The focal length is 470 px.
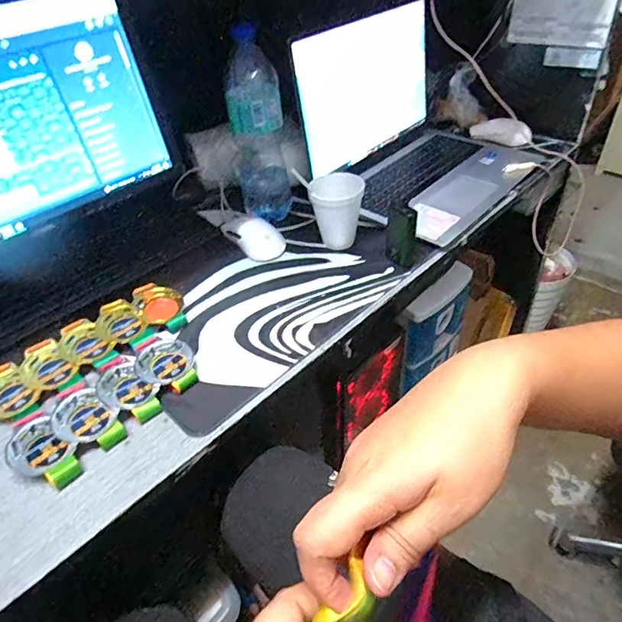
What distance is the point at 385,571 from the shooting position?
0.206 meters

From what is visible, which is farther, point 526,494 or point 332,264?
point 526,494

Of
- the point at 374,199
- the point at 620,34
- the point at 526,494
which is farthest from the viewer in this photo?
the point at 620,34

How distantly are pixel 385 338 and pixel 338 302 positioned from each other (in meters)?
0.206

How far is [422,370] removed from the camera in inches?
35.81

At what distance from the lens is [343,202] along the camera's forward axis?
64.8 centimetres

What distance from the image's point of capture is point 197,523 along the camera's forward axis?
748 mm

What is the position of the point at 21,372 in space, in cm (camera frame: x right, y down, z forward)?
(-32.5, 6.9, 52.6)

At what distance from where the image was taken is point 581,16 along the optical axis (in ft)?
2.611

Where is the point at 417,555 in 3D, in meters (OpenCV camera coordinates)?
(0.048, 0.110, 0.211)

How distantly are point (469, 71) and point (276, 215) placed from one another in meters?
0.486

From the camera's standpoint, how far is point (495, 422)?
0.219 meters

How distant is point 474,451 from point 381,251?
478 millimetres

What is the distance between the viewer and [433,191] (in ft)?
2.536

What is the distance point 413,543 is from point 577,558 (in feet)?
3.264

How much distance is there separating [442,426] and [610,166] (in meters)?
2.717

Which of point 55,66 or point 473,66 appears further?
point 473,66

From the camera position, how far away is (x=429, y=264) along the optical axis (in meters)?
0.653

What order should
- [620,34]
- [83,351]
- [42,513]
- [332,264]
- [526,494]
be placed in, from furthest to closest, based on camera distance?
[620,34], [526,494], [332,264], [83,351], [42,513]

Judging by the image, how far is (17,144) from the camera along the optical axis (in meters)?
0.577

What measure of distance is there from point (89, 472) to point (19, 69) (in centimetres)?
47.5

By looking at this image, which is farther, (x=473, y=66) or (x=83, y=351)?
(x=473, y=66)

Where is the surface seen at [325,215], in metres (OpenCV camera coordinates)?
(0.020, -0.133, 0.655)
